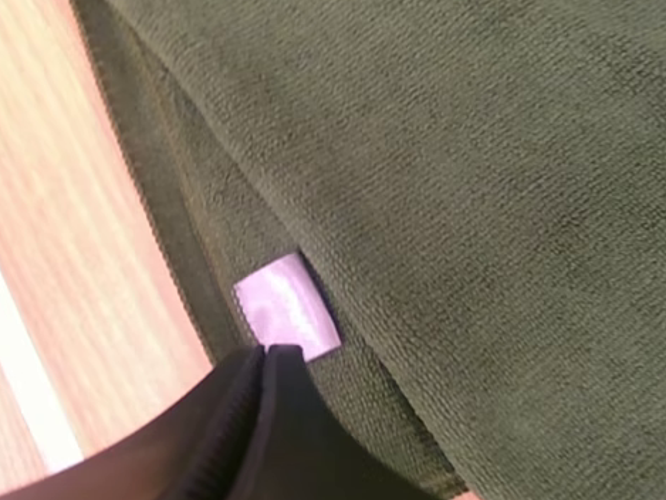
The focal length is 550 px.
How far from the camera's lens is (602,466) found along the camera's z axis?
0.556ft

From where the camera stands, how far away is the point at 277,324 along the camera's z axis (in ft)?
0.60

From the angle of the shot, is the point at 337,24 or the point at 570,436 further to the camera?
the point at 337,24

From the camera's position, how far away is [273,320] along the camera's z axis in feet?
0.60

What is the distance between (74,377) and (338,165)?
0.11 meters

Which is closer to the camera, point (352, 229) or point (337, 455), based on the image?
point (337, 455)

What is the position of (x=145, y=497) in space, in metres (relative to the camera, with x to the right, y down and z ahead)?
(-0.022, 0.028, 0.064)

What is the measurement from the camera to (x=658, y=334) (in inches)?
6.93

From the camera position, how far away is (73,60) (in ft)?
0.66

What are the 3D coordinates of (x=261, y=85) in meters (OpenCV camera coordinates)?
(-0.025, -0.059, 0.195)

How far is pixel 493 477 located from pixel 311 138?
0.406 feet

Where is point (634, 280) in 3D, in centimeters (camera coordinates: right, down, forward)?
(9.8, 1.0, 18.0)

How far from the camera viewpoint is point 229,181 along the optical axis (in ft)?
0.64

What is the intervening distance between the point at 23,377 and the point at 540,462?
16.9 cm

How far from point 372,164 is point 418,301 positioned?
49 mm

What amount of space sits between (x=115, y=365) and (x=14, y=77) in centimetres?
11.4

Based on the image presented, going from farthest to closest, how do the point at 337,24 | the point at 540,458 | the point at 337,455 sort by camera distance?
1. the point at 337,24
2. the point at 540,458
3. the point at 337,455

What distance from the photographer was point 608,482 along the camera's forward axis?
0.17 metres

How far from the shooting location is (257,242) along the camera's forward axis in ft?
0.62

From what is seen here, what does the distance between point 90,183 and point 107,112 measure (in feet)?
0.09

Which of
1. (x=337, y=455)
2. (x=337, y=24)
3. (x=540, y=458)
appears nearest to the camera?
(x=337, y=455)

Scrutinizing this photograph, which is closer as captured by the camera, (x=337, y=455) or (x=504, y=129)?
(x=337, y=455)

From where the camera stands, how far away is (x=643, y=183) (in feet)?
0.60
